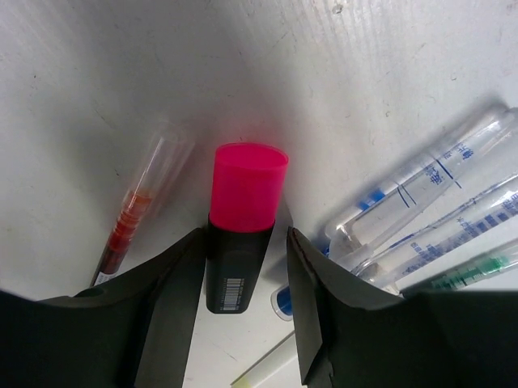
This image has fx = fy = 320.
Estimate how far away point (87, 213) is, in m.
0.14
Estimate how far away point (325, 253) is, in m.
0.16
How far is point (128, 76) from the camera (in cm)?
9.8
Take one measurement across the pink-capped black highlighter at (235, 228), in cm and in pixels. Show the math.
Actual size ≈ 2.5 cm
Edge pixels: (208, 225), (271, 232)
Size in the image = √((271 − 208)² + (232 − 225)²) = 63 px
